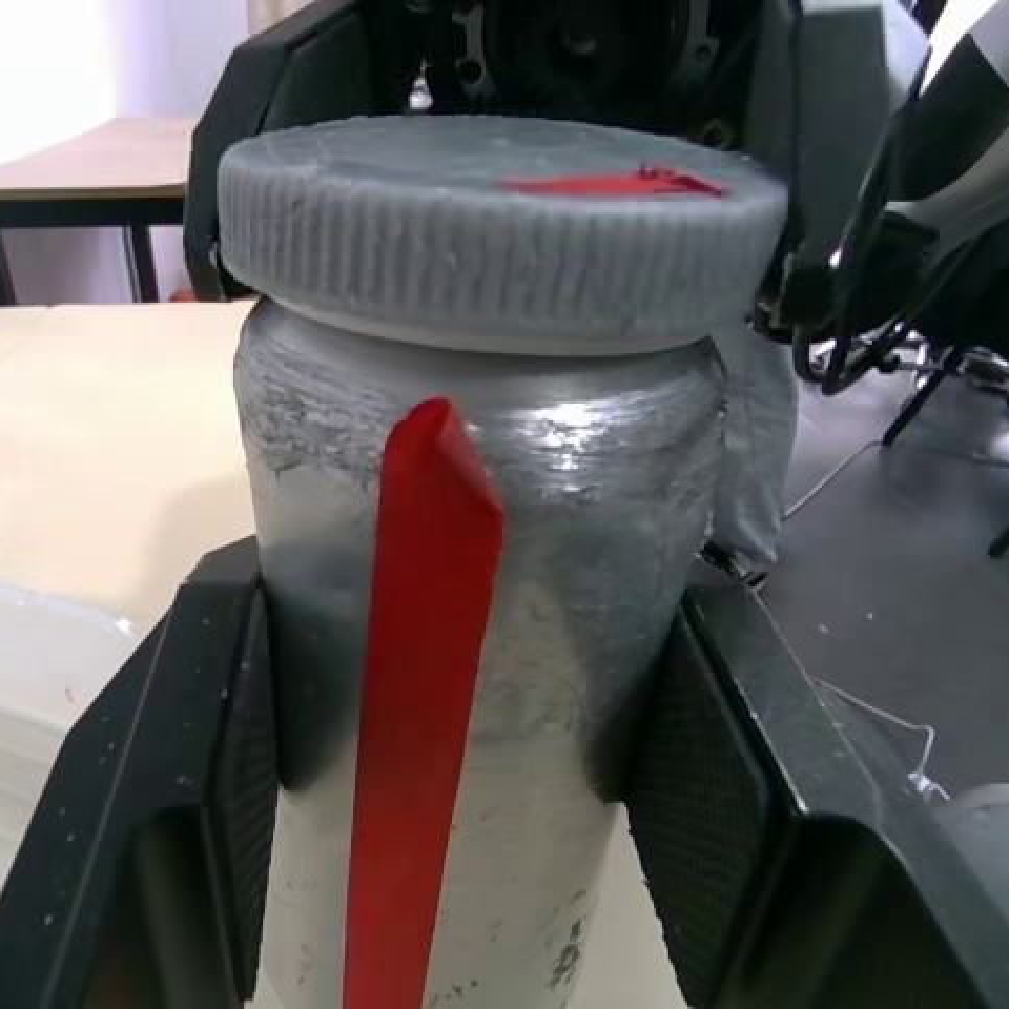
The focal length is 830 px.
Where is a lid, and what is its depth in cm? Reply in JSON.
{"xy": [465, 232], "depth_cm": 5.6}
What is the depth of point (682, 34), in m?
0.122
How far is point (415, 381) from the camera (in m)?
0.062
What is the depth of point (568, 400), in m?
0.061
